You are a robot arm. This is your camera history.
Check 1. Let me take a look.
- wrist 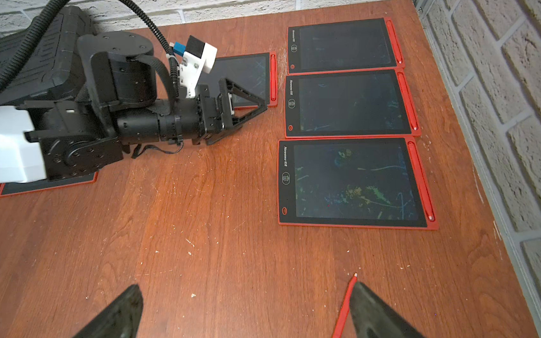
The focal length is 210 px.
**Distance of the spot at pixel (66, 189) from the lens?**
Around 0.363 m

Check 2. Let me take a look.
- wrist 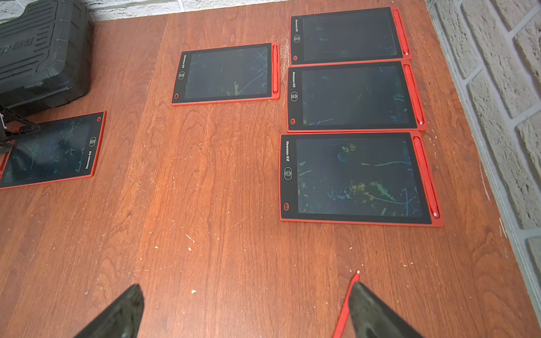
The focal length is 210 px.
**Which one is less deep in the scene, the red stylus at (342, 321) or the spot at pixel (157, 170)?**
The red stylus at (342, 321)

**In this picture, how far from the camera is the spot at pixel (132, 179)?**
Around 0.356 m

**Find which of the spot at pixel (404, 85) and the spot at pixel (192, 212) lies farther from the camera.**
The spot at pixel (404, 85)

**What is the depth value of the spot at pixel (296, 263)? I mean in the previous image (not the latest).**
Around 0.312 m

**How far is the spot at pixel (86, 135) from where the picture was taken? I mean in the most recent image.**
Around 0.390 m

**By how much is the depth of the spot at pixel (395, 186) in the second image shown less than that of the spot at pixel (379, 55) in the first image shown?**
0.123 m

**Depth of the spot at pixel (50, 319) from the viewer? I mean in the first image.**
Around 0.281 m

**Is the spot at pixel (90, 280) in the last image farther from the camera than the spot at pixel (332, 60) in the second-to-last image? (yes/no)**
No

